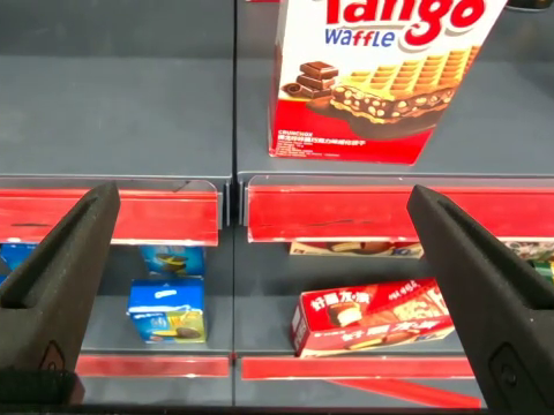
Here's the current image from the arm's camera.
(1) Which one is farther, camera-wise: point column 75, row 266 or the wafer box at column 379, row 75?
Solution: the wafer box at column 379, row 75
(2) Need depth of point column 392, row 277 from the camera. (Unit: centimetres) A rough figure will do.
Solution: 63 cm
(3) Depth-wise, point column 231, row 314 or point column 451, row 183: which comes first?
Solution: point column 451, row 183
